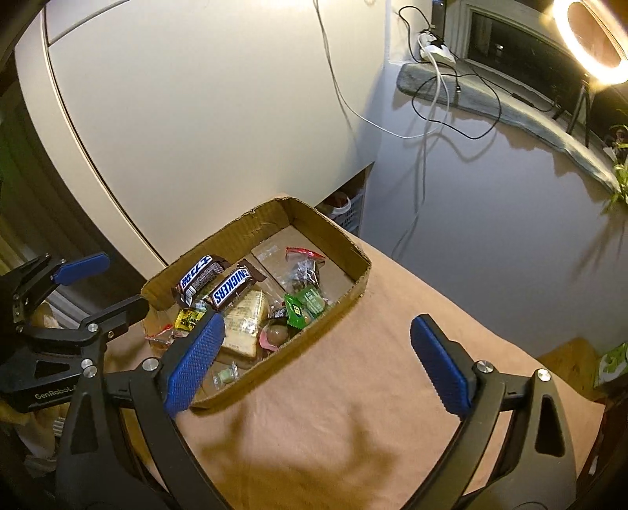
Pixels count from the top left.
### does the camera sit more than 50 centimeters from the green packet near x=302, y=311
A) No B) Yes
A) No

### Compare the pale cracker pack near x=245, y=325 with point x=339, y=210: which one is closer to the camera?
A) point x=339, y=210 B) the pale cracker pack near x=245, y=325
B) the pale cracker pack near x=245, y=325

### What distance is point x=343, y=340 from the camera at?
A) 19 centimeters B) 13 centimeters C) 27 centimeters
C) 27 centimeters

### Find the depth of the brown cloth near x=353, y=411.
A) 60 centimeters B) 13 centimeters C) 22 centimeters D) 37 centimeters
C) 22 centimeters

### farther from camera: point x=181, y=334 or point x=364, y=308?
A) point x=364, y=308 B) point x=181, y=334
A) point x=364, y=308

### Quick one: depth of point x=210, y=274?
A) 58 centimeters B) 12 centimeters C) 27 centimeters
C) 27 centimeters

### Compute the depth of point x=300, y=408 in camera coordinates.
A) 75 centimeters B) 23 centimeters C) 41 centimeters
B) 23 centimeters

